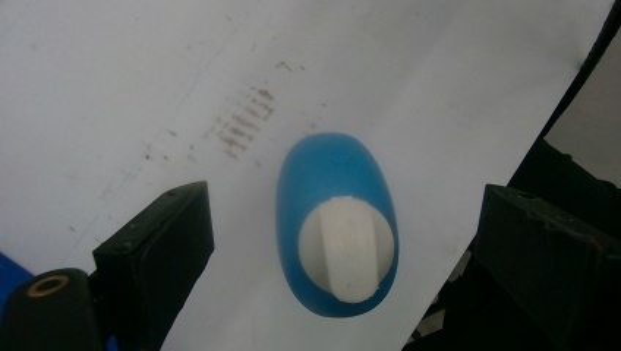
Please report the distance between the lens and point column 3, row 204. Tell me briefly.
Looks like 29.0 centimetres.

Calculate the distance from point column 472, row 50 to point column 481, row 13. Answer in a sentence.
I get 4.0 centimetres.

At what distance from the camera does point column 24, row 234 appear? Tell me briefly.
Approximately 28.8 centimetres.

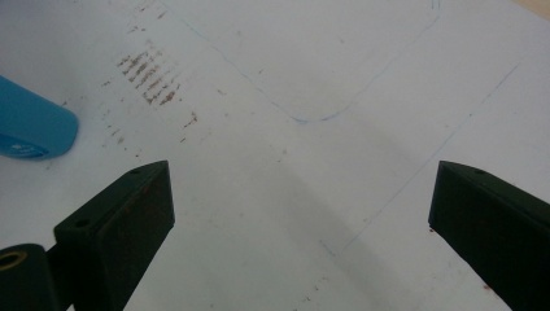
Please report the distance between the lens and point column 13, row 97. Tell me briefly.
Looks like 19.3 centimetres.

Calculate the distance from point column 188, row 125 to point column 283, row 248. Answer in a sentence.
I get 12.6 centimetres.

At what distance from the camera does point column 283, row 248 appear? Tell me briefly.
Approximately 19.8 centimetres.

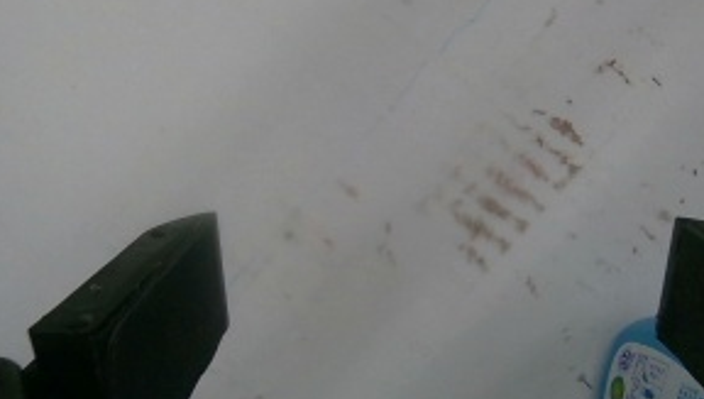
Please report the distance between the lens and point column 199, row 160. Tell me briefly.
Looks like 23.3 centimetres.

Calculate the distance from point column 138, row 15 to point column 243, row 33. Answer in a sentence.
I get 4.8 centimetres.

At what distance from the camera does point column 243, row 33 appear? Tell me briefly.
Approximately 23.5 centimetres.

